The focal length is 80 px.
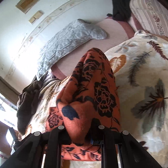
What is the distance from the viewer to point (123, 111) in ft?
0.683

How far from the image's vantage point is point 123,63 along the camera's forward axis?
344mm

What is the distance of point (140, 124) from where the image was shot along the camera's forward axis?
148 mm

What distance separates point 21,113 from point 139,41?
1021 millimetres

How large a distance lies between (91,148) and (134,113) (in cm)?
16.6

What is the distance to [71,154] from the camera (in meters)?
0.157

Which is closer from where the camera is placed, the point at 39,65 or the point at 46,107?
the point at 46,107

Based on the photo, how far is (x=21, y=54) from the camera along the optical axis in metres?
0.741

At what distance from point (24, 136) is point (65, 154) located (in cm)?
51.6

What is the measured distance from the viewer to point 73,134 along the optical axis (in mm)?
68

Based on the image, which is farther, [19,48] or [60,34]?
[19,48]

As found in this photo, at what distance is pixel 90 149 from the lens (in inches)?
3.26

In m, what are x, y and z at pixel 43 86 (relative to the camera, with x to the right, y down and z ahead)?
(-0.379, 0.017, 0.679)

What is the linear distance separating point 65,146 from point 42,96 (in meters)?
0.544

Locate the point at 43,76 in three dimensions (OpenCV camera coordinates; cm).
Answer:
(-42.3, -8.6, 76.6)

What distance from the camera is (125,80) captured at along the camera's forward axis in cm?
27.6

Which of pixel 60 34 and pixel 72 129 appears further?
pixel 60 34
